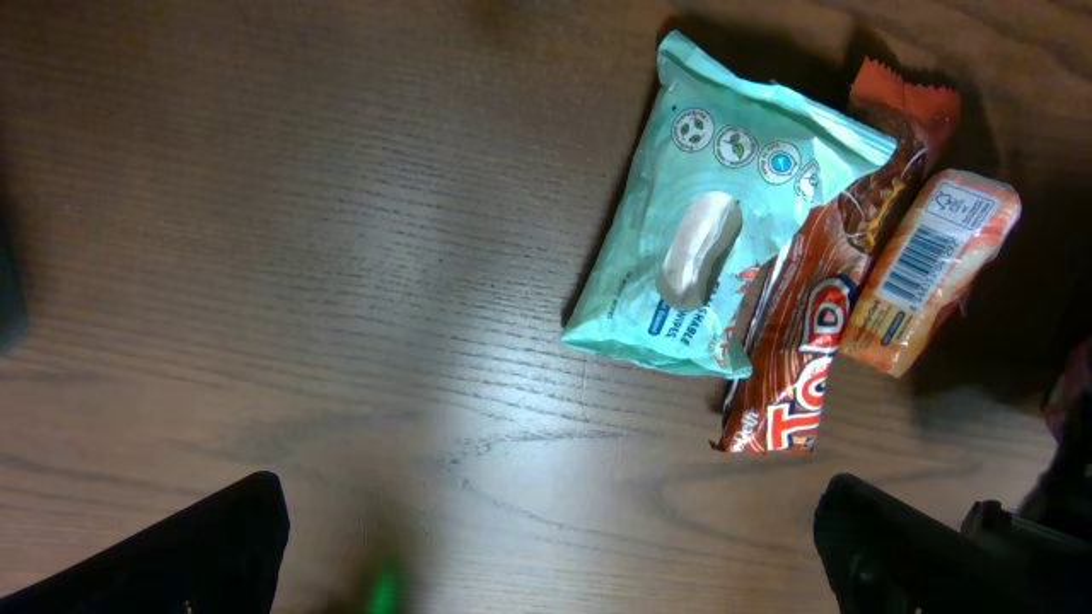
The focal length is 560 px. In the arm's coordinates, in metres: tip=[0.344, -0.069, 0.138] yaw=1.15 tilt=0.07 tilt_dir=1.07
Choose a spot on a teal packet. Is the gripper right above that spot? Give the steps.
Teal packet: at (748, 154)
Going straight down, the gripper lands at: (524, 229)
Offset right in the picture ≈ 0.072 m
Offset up in the picture ≈ 0.038 m
Picture right, in the arm's axes = (cos(yaw), sin(yaw)) = (cos(1.15), sin(1.15)) = (0.408, 0.913)
Picture up, in the arm's axes = (-sin(yaw), cos(yaw)) = (-0.913, 0.408)
Move = offset right * picture right + offset up * picture up = 0.072 * (0.408, 0.913) + 0.038 * (-0.913, 0.408) = (-0.005, 0.081) m
Target = tip + move = (0.344, -0.069) + (-0.005, 0.081) = (0.339, 0.012) m
Length of the move = sqrt((-0.005)^2 + 0.081^2) = 0.081 m
Lined up (within 0.02 m)? 0.081 >= 0.02, so no
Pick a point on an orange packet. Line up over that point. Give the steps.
Orange packet: at (961, 219)
Going straight down, the gripper lands at: (524, 229)
Offset right in the picture ≈ 0.158 m
Offset up in the picture ≈ 0.015 m
Picture right, in the arm's axes = (cos(yaw), sin(yaw)) = (cos(1.15), sin(1.15)) = (0.408, 0.913)
Picture up, in the arm's axes = (-sin(yaw), cos(yaw)) = (-0.913, 0.408)
Move = offset right * picture right + offset up * picture up = 0.158 * (0.408, 0.913) + 0.015 * (-0.913, 0.408) = (0.051, 0.150) m
Target = tip + move = (0.344, -0.069) + (0.051, 0.150) = (0.395, 0.081) m
Length of the move = sqrt(0.051^2 + 0.150^2) = 0.158 m
Already lined up (within 0.02 m)? 0.158 >= 0.02, so no
